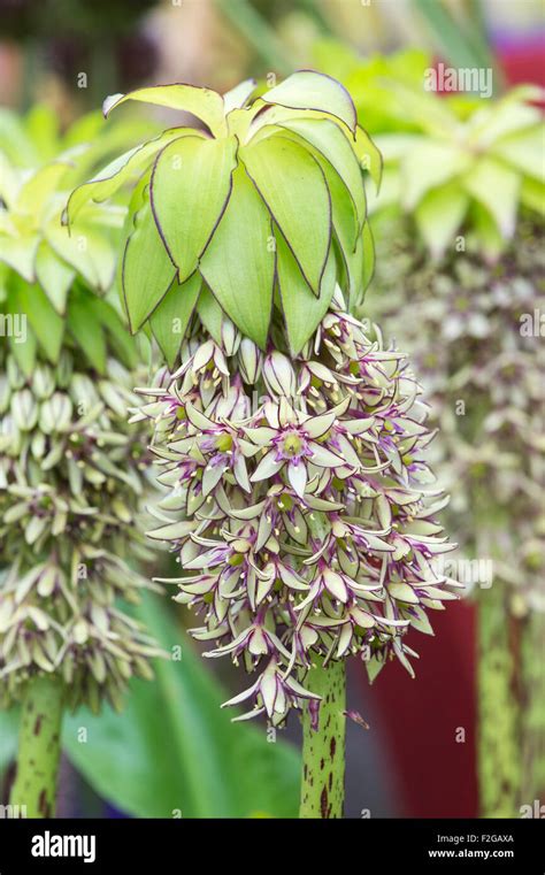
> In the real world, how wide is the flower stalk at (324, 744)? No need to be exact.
Maybe 1 centimeter.
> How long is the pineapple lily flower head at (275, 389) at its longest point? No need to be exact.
Maybe 15 centimeters.
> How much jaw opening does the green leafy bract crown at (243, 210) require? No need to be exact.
About 7 centimeters across.
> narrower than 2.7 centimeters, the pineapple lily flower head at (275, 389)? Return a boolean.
False
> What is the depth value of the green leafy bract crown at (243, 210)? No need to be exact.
37 centimeters or so.
